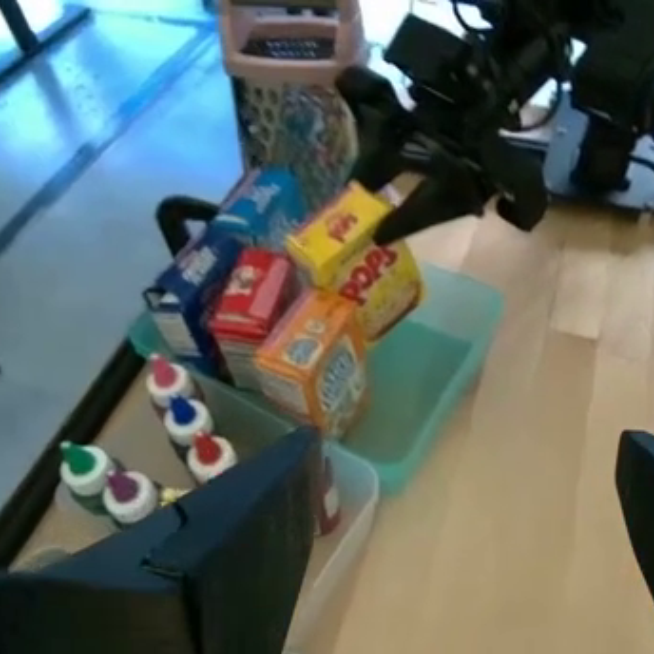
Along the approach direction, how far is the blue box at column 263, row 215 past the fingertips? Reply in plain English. Something like 387 mm.
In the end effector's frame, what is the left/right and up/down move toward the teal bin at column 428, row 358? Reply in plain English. The in-plane displacement from the gripper axis to the teal bin at column 428, row 358 amounts to 4 mm right and 139 mm down.
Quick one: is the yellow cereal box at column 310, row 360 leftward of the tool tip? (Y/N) Y
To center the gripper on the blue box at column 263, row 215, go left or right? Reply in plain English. Looks like left.
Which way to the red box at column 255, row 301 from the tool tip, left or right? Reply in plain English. Pretty sure it's left.
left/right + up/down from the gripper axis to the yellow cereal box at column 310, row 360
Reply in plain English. It's 75 mm left and 86 mm down in the gripper's frame.
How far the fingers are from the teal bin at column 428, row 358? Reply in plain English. Approximately 436 mm.
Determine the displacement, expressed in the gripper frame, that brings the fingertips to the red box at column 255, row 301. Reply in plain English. The fingertips will meet the red box at column 255, row 301 after a gripper-frame move of 117 mm left, 57 mm down and 308 mm forward.
